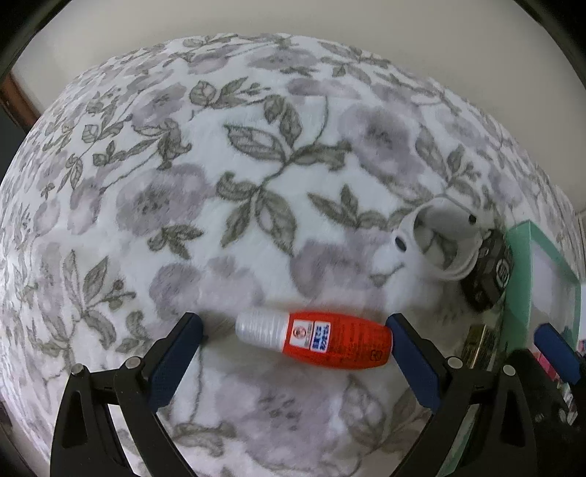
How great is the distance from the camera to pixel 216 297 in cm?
11.4

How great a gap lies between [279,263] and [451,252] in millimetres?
119

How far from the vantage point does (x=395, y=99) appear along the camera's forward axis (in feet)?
0.582

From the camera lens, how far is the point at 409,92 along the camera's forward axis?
0.610ft

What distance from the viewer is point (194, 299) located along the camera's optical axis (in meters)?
0.113

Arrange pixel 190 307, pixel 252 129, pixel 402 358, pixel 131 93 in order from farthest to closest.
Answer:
pixel 131 93
pixel 252 129
pixel 190 307
pixel 402 358

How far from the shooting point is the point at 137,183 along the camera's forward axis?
5.29 inches

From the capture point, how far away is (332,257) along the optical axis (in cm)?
12.4

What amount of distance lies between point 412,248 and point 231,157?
0.415 ft

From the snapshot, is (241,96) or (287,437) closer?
(287,437)

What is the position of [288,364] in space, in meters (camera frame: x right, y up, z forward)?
(-0.002, -0.066, 0.105)

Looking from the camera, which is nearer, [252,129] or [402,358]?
[402,358]

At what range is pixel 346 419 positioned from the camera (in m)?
0.094

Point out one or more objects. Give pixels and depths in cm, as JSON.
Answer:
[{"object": "orange bottle", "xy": [330, 339], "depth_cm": 9.3}, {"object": "floral blanket", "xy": [256, 165], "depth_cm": 14.1}]

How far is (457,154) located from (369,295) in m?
0.158

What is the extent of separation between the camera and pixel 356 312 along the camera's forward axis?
0.115 metres

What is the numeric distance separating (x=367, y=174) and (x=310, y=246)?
0.065 meters

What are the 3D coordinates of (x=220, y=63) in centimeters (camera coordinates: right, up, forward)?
(-8.0, 19.8, 18.7)
